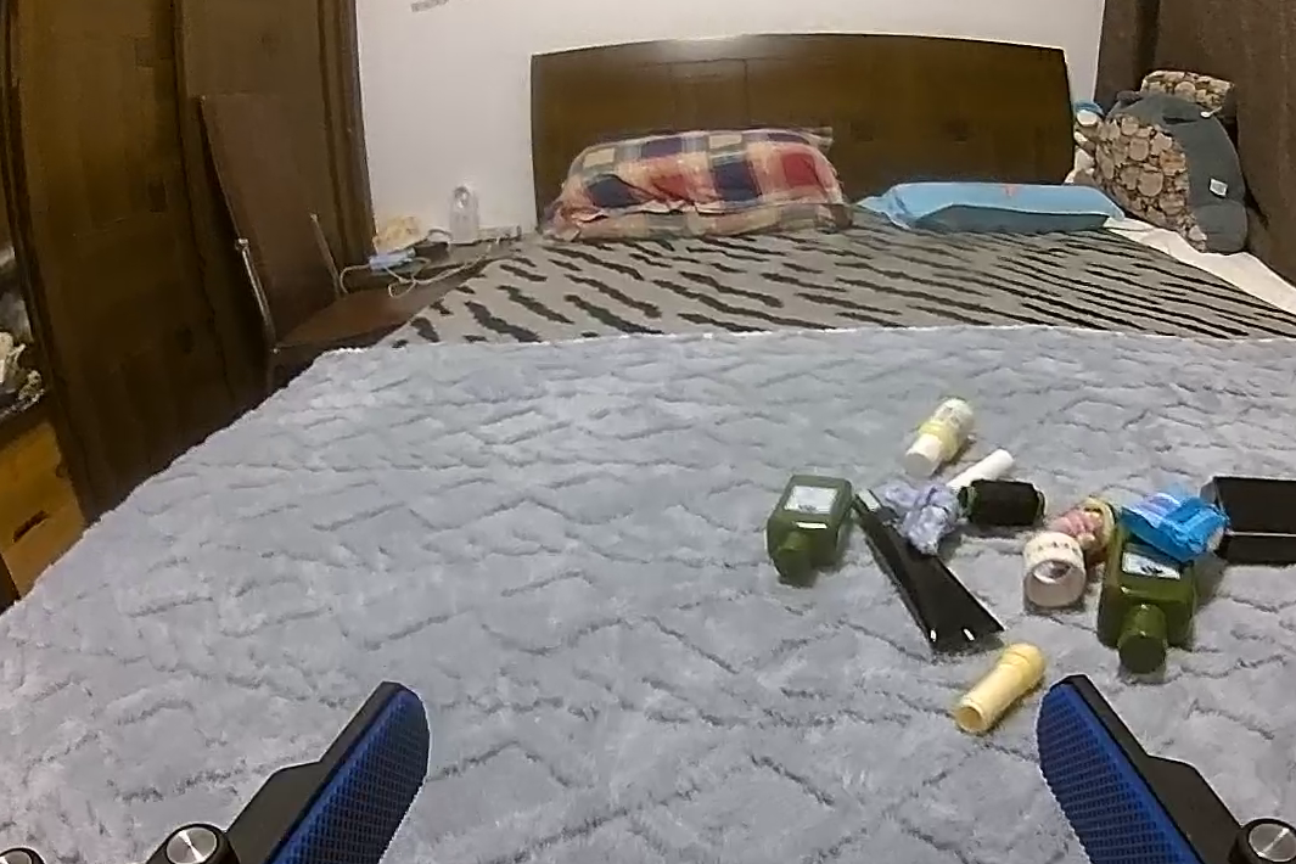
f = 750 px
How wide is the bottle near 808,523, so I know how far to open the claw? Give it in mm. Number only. 43
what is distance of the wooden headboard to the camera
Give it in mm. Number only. 1786
